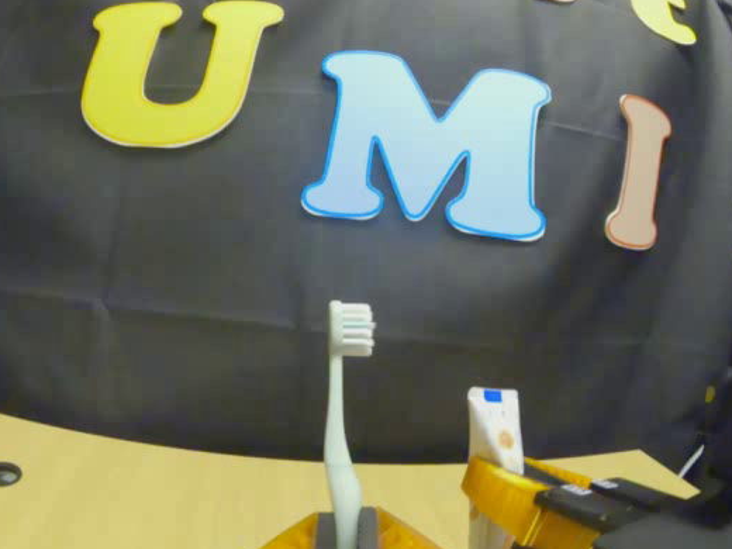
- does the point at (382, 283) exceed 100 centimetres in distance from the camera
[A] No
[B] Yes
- [A]
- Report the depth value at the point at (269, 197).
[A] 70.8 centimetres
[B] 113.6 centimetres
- [A]
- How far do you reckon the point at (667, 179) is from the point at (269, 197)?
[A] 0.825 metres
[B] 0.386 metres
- [A]
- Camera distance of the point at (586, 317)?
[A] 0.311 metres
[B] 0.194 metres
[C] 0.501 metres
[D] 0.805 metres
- [D]
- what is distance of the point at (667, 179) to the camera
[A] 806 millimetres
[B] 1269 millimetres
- [A]
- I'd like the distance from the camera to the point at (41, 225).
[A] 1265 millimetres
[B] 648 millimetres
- [B]
